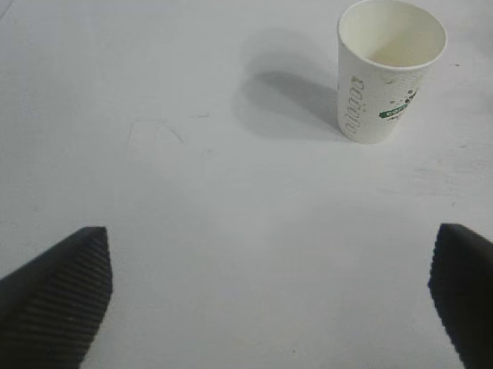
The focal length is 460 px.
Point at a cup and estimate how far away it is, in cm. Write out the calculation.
Pixel: (390, 39)
Endpoints: (338, 121), (410, 4)
Span in the image = √((410 − 338)² + (121 − 4)²) = 137 px
Real span ≈ 12.1 cm
Distance from the camera = focal length × real span ÷ span in the image = 460 × 12.1 ÷ 137 = 40.6 cm
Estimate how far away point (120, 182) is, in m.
0.411
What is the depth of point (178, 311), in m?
0.343
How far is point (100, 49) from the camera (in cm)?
51.8
